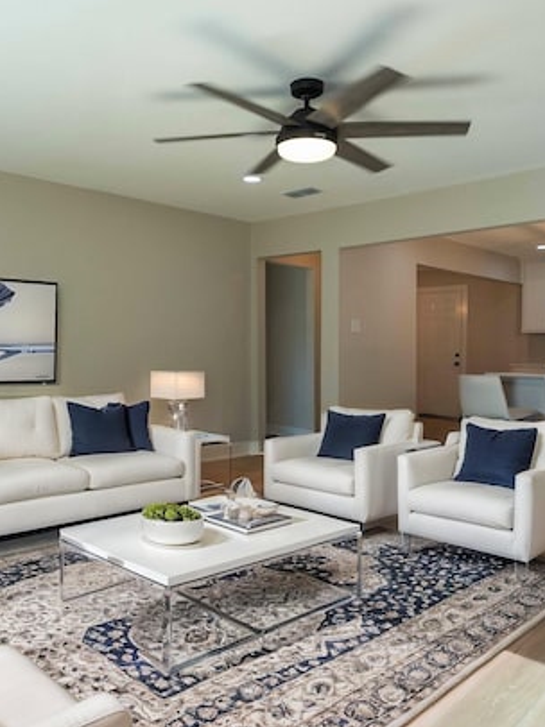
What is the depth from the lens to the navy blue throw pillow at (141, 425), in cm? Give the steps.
Edges: (138, 402), (142, 450)
Actual span across the line of sight ≈ 36.0 cm
Span in the image = √((142 - 138)² + (450 - 402)²) = 48 px
Focal length ≈ 640 px
Distance from the camera = focal length × actual span / span in the image = 640 × 36.0 / 48 = 480.0 cm
